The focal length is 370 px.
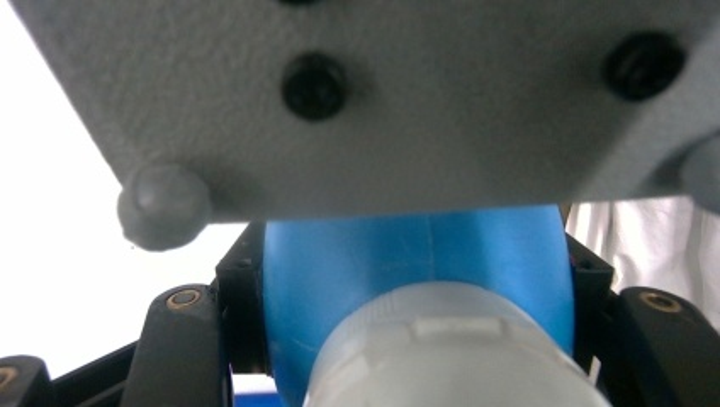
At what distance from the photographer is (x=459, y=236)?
0.065 metres

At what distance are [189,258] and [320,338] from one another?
0.289 meters

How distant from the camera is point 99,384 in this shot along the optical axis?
65 mm

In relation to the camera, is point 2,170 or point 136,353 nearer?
point 136,353

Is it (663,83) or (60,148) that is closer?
(663,83)

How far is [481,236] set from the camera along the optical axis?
0.066 meters

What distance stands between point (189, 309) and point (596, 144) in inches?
2.76

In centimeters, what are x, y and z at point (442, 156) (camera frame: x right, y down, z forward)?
(1.0, -0.6, 4.5)

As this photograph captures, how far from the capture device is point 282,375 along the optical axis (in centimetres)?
7.3

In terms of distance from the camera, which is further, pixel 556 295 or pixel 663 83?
pixel 556 295

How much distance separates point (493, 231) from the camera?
0.218 feet

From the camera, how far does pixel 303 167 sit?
4.6 cm

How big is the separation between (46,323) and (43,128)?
17.1 cm

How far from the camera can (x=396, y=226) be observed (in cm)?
6.5

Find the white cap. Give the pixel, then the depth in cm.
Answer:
(450, 351), 5.0 cm

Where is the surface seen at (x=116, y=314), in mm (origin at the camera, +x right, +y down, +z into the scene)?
(-217, 98, 324)

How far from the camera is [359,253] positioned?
6.5cm

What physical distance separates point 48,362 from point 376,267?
0.411 m
